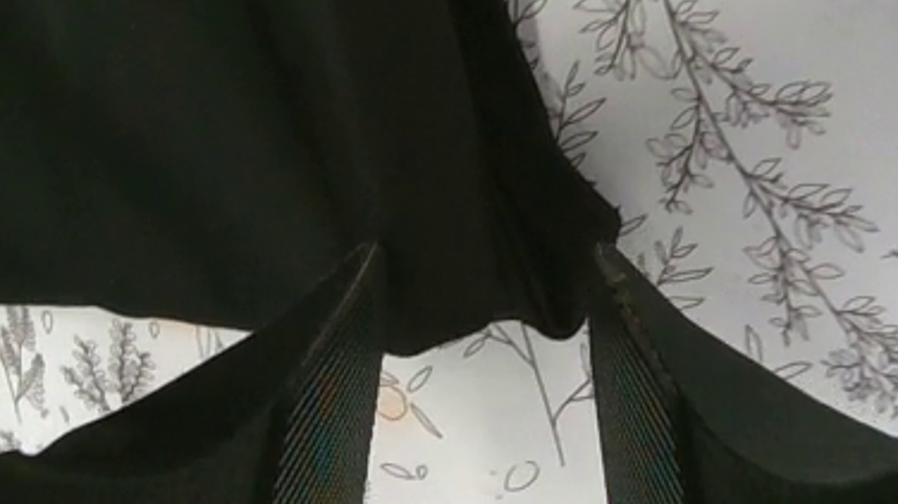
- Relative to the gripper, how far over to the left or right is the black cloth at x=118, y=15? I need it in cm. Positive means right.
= -6.9
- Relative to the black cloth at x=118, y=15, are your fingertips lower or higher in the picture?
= lower
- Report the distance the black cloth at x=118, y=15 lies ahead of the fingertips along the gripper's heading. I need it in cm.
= 5.0
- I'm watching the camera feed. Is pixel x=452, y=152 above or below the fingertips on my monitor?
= above
